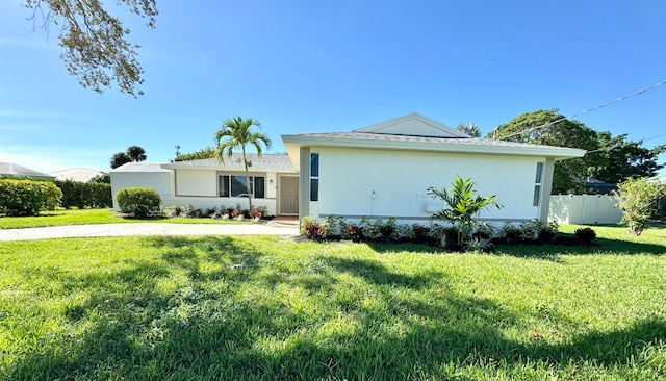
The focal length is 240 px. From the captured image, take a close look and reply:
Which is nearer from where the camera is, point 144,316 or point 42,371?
point 42,371

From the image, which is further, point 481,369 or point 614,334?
point 614,334

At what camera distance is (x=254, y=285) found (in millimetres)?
3699

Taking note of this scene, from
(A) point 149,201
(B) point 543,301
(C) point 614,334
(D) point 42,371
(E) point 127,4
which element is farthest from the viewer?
(A) point 149,201

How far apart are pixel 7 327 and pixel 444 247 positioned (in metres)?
7.85

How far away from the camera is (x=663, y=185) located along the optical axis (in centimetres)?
895

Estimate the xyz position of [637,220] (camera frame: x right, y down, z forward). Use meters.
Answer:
(11.60, 1.13, 9.33)

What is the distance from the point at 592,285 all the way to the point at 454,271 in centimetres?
207

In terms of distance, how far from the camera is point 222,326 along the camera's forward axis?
2.56 meters

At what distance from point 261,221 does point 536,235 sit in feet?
35.4

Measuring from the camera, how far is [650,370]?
6.66 feet

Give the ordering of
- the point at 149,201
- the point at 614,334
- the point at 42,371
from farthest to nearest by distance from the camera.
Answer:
the point at 149,201 → the point at 614,334 → the point at 42,371

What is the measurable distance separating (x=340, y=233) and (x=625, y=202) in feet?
37.9

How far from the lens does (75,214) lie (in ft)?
40.6

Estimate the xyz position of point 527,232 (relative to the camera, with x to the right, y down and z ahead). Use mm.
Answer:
(6185, 1343, 7801)

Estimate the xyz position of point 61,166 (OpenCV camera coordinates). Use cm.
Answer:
(-4205, -379, 3797)

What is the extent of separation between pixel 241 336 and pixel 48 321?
2194mm

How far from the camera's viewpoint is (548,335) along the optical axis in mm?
2512

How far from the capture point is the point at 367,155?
7559 mm

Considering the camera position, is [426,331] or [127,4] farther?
[127,4]

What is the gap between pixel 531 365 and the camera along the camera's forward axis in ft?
6.77

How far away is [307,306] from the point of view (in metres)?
3.04

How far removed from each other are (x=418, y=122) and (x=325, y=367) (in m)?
9.94
